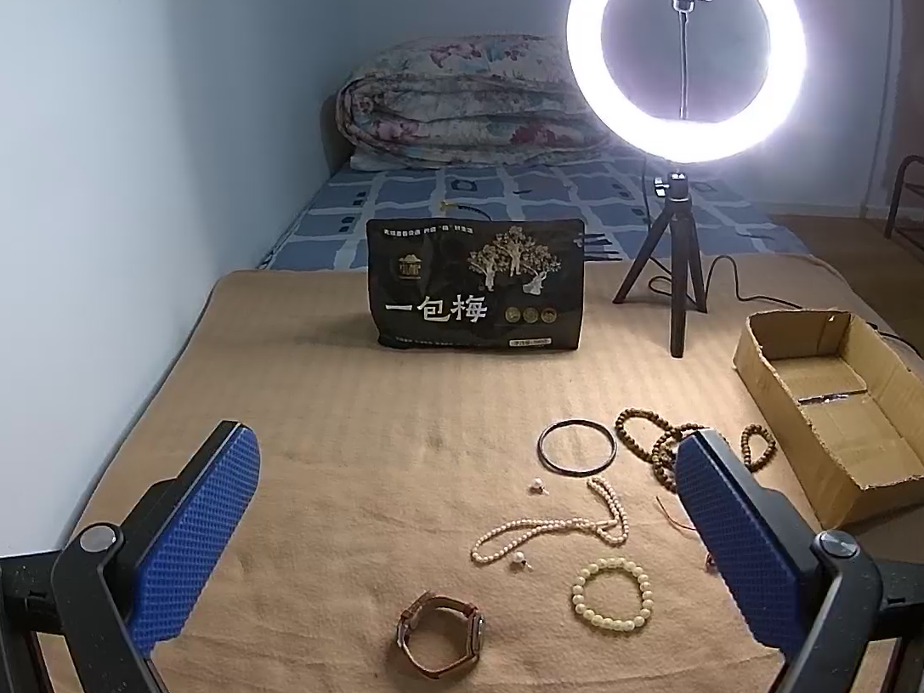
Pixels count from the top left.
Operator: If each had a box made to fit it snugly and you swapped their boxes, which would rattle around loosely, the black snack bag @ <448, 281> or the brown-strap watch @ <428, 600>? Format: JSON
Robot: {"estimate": "the brown-strap watch"}
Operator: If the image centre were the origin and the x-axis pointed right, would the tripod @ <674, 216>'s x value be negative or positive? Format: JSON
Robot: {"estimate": "positive"}
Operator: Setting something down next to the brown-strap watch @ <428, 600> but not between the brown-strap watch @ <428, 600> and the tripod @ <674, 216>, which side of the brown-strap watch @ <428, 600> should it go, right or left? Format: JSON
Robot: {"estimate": "left"}
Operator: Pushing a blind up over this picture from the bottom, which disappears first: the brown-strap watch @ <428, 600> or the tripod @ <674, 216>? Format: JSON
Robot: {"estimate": "the brown-strap watch"}
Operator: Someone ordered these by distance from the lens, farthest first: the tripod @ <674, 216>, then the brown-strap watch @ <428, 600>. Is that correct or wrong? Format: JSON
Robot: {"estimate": "correct"}
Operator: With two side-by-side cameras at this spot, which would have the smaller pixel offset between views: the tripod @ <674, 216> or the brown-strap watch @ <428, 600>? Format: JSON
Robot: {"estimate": "the tripod"}
